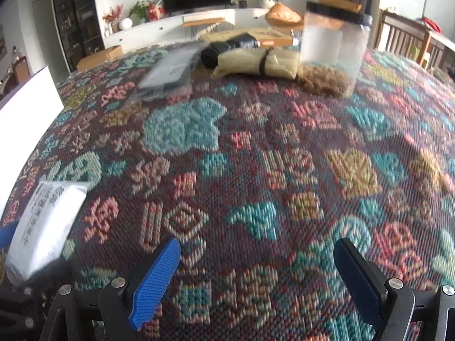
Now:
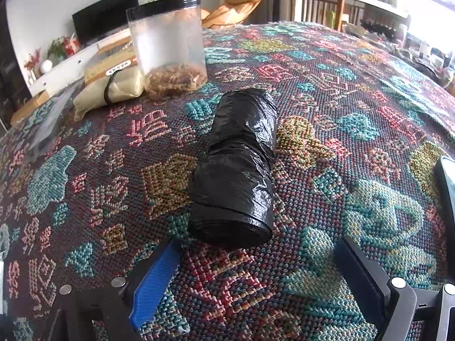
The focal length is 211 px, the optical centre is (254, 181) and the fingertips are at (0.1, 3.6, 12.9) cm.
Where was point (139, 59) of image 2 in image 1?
[299, 47]
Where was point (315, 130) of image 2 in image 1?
[438, 165]
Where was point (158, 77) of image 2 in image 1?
[319, 72]
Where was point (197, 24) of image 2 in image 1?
[364, 43]
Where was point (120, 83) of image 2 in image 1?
[282, 60]
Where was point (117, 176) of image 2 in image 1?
[295, 148]
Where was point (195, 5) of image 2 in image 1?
[367, 26]
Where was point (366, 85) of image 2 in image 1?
out of view
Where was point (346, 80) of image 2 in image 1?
[448, 129]
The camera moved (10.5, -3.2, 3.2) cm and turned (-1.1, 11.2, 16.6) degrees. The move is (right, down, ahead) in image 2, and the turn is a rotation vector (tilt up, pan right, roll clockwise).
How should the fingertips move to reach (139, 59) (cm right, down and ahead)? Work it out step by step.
Same point in image 1: (299, 47)
Lens distortion: too large to triangulate
Depth ~ 19.1 cm
Right of the camera ~ -13.7 cm
Down from the camera ~ -14.5 cm
From the fingertips = (right, down, depth) - fingertips = (-13.7, -14.5, 19.1) - (0.1, 3.6, 12.9) = (-13.8, -18.1, 6.2) cm
Between the fingers? no
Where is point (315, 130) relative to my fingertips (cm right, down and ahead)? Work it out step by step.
Same point in image 1: (438, 165)
Lens distortion: too large to triangulate
Depth ~ 17.2 cm
Right of the camera ~ 5.2 cm
Down from the camera ~ -4.4 cm
From the fingertips = (right, down, depth) - fingertips = (5.2, -4.4, 17.2) - (0.1, 3.6, 12.9) = (5.1, -8.0, 4.3) cm
Between the fingers? no
